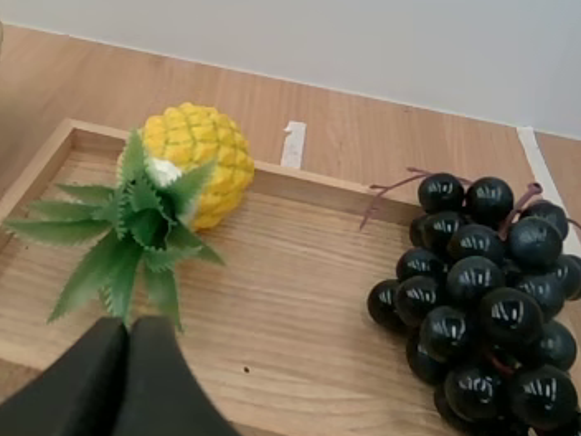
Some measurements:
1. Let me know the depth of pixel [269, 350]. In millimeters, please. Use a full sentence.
The z-distance from the camera to pixel [269, 350] is 271mm.
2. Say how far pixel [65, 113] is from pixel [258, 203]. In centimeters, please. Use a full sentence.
From pixel [65, 113] to pixel [258, 203] it is 14.6cm.
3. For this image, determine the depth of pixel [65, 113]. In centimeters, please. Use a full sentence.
Looking through the camera, pixel [65, 113] is about 39.0cm away.
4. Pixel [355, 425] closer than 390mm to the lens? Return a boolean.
true
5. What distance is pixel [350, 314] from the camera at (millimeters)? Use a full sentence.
The range from the camera to pixel [350, 314] is 297mm.
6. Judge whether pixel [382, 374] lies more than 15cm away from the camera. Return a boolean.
true
